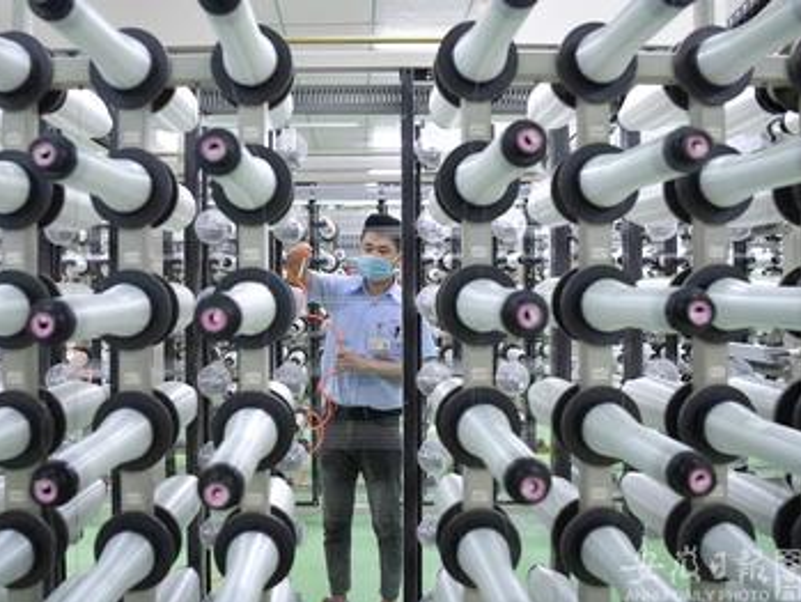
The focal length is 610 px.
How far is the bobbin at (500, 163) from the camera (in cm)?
115.1
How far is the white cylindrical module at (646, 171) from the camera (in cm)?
115.1
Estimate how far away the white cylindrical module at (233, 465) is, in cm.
115.1
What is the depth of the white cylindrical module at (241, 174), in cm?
115.1
